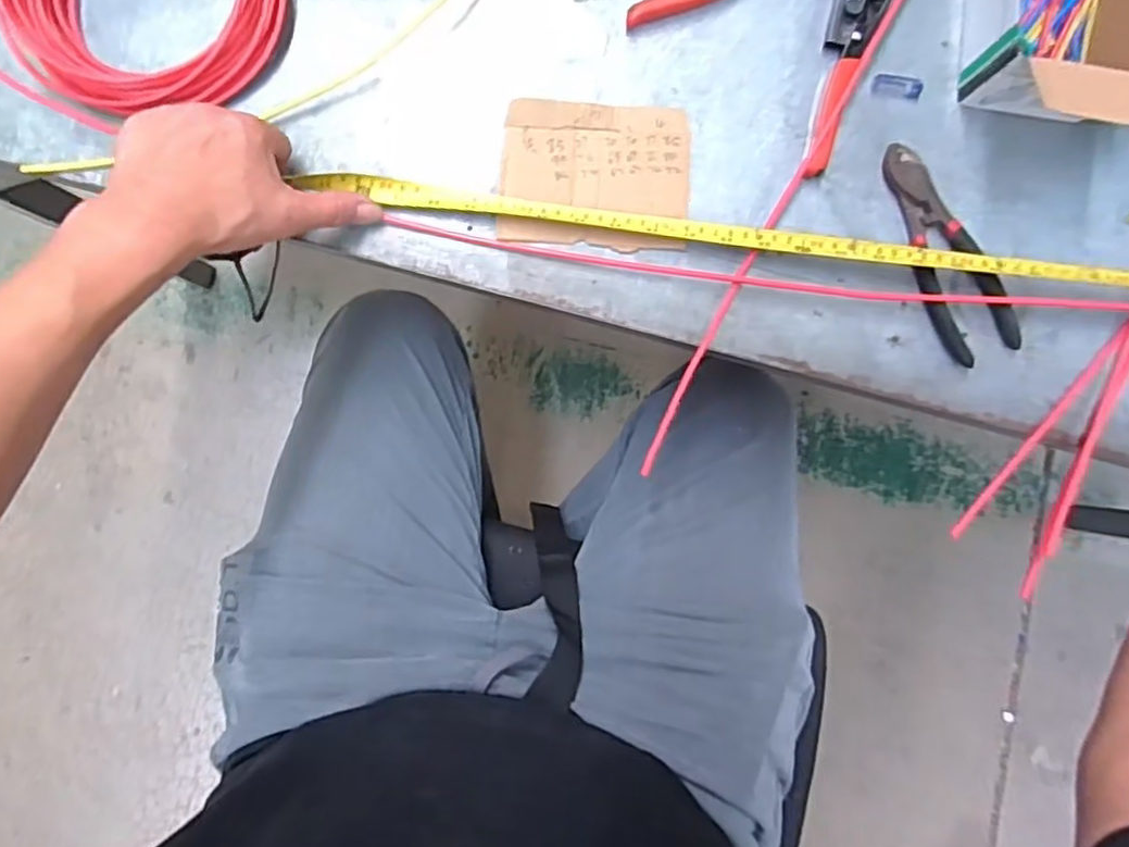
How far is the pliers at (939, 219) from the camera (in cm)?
49.6
